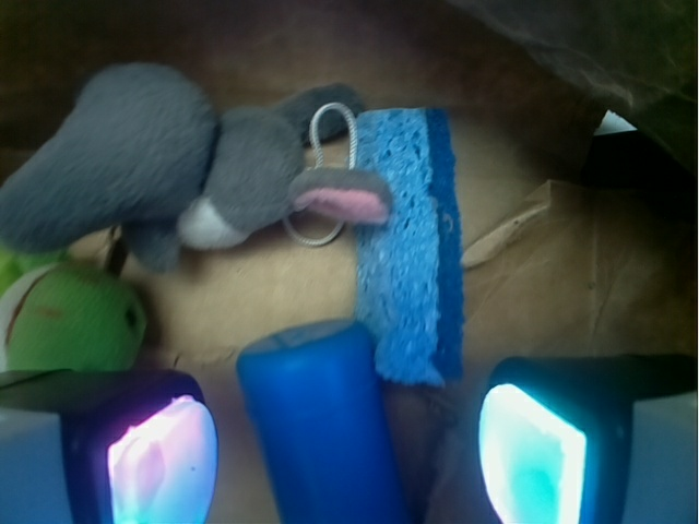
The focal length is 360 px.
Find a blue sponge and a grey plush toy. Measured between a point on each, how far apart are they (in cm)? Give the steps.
Blue sponge: at (409, 272), depth ≈ 8.1 cm
Grey plush toy: at (144, 158), depth ≈ 6.8 cm
Difference across the image ≈ 5.8 cm
Depth difference = 8.1 − 6.8 = 1.3 cm
Straight-line distance = √(difference across the image² + depth difference²) = √(5.8² + 1.3²) = 5.9 cm
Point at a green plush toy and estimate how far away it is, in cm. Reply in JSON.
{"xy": [69, 316], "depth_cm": 7.4}
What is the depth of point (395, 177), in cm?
8.4
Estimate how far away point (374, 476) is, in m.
0.077
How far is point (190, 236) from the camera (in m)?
0.088
